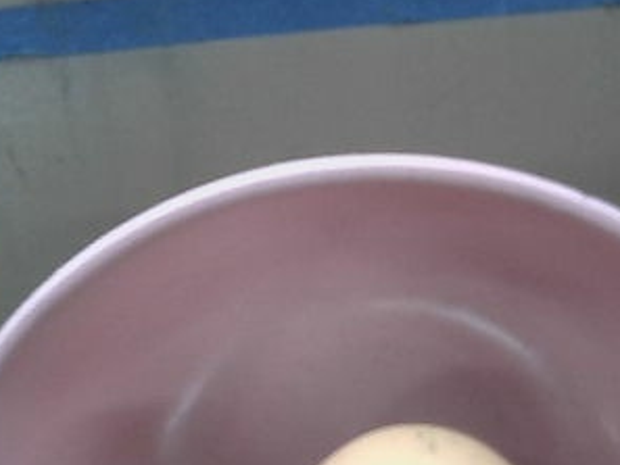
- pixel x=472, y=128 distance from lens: 17.7 centimeters
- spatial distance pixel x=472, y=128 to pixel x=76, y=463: 9.0 centimeters
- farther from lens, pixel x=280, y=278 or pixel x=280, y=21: Pixel x=280, y=21
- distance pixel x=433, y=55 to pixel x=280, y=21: 2.9 centimeters
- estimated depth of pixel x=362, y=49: 17.6 centimeters
